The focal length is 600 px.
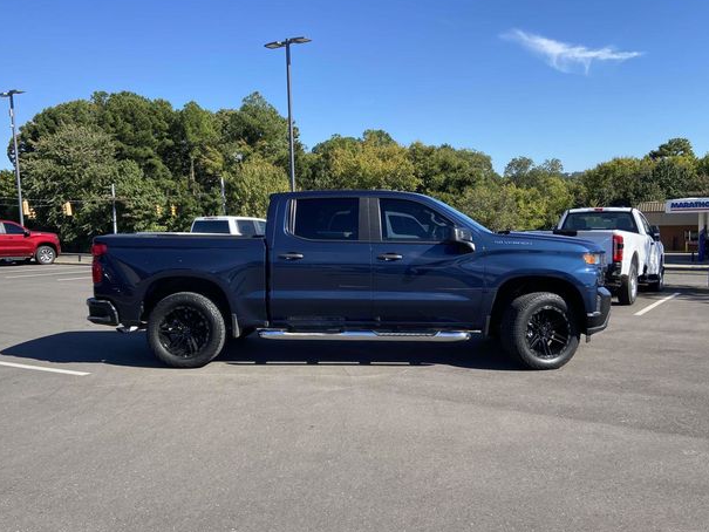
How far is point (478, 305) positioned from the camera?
6.50 m

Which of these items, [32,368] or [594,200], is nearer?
[32,368]

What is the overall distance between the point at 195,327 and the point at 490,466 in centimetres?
402

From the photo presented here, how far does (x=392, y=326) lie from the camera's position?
21.9 feet

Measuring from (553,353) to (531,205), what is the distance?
5730 cm

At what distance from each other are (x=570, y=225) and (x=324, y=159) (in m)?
53.0

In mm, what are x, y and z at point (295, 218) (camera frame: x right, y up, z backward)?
(-659, 534, -6746)

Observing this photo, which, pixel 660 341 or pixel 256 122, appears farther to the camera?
pixel 256 122

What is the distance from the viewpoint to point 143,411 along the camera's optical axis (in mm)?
5283

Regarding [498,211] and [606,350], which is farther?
[498,211]

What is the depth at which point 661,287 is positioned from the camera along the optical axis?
48.7 feet

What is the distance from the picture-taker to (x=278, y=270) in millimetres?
6578

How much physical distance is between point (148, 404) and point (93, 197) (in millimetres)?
46472

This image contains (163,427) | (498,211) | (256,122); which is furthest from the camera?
(256,122)

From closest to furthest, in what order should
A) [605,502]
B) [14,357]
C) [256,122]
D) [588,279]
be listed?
[605,502], [588,279], [14,357], [256,122]

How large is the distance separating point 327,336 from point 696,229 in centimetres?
5520

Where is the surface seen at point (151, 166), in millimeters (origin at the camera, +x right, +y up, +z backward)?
(-20270, 9905, -60051)

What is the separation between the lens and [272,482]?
3807mm

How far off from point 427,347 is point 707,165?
7434cm

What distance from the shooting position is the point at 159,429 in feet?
15.8

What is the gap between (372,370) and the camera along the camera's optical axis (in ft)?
21.5

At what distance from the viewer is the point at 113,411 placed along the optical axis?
17.4 ft

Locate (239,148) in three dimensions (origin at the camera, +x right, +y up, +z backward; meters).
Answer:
(-12.20, 12.52, -63.75)
